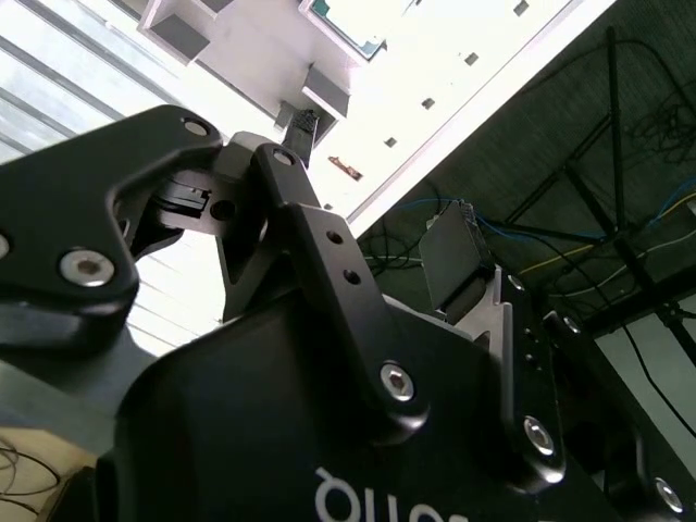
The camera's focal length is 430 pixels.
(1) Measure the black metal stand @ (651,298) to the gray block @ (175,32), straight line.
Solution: 106.0 centimetres.
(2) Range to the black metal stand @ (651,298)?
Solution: 94.2 centimetres.
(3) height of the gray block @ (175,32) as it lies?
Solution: 3.8 centimetres.
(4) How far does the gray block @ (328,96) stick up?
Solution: 4.7 centimetres.
